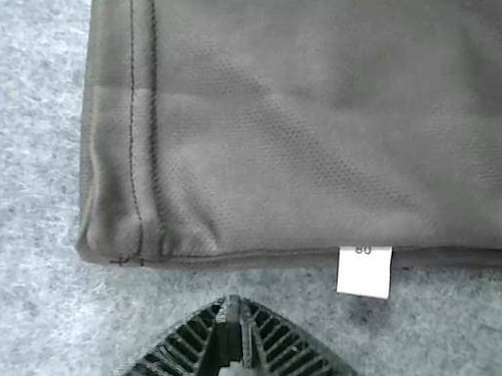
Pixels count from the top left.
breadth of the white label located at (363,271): 1.4 centimetres
